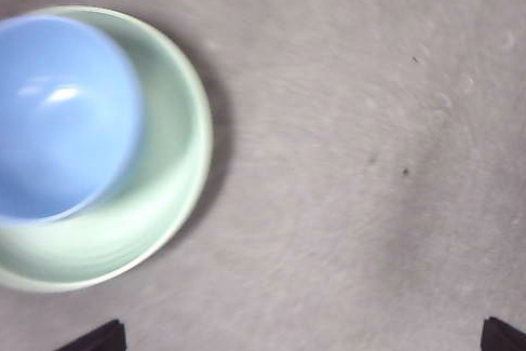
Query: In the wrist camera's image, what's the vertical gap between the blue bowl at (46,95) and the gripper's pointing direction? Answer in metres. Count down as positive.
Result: -0.03
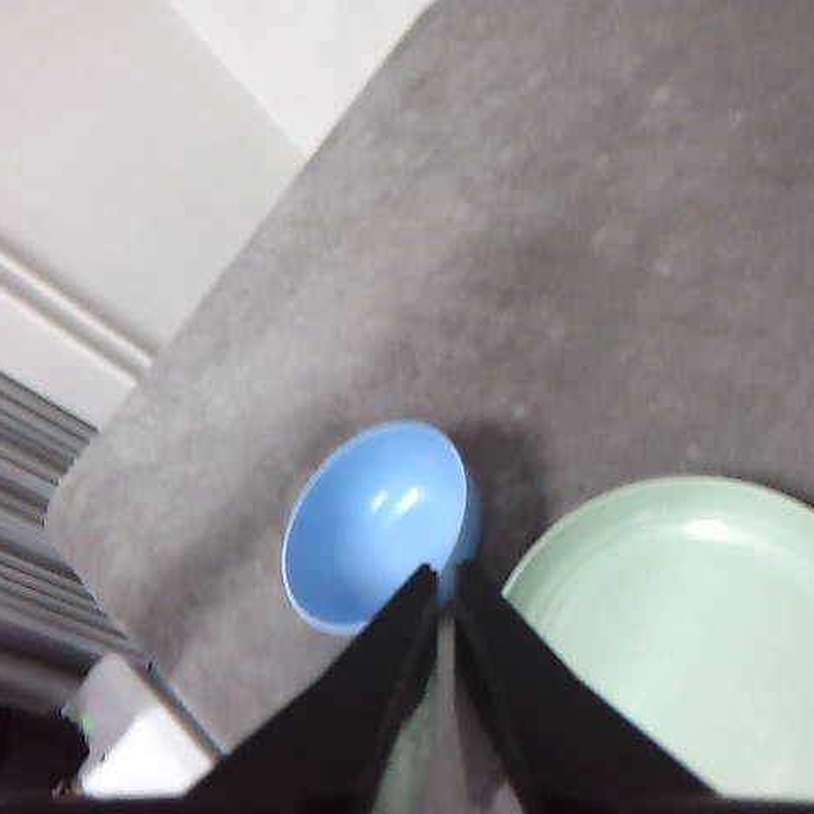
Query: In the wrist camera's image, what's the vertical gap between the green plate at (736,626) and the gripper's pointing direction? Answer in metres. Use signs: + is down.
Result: +0.16
